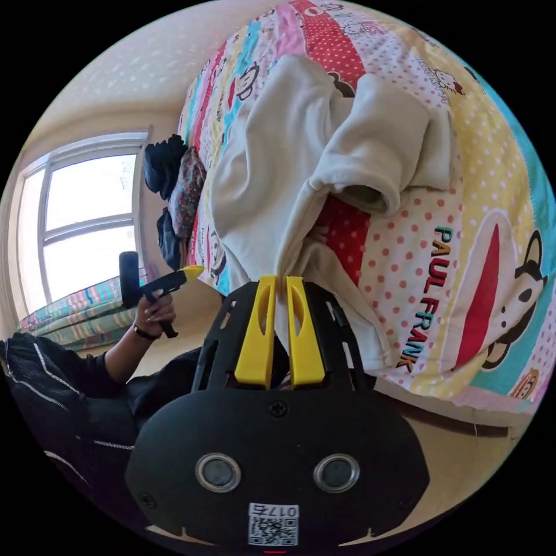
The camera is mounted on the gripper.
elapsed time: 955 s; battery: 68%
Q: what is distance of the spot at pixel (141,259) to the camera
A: 1382 mm
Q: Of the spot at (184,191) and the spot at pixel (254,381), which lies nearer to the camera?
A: the spot at pixel (254,381)
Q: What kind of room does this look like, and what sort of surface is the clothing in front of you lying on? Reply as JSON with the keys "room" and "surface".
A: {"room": "bedroom", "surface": "bed with a colorful patterned cover"}
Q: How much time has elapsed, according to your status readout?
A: 955 s
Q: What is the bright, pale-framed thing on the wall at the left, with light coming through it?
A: A window
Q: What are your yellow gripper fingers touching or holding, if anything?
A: A pale, light-colored garment
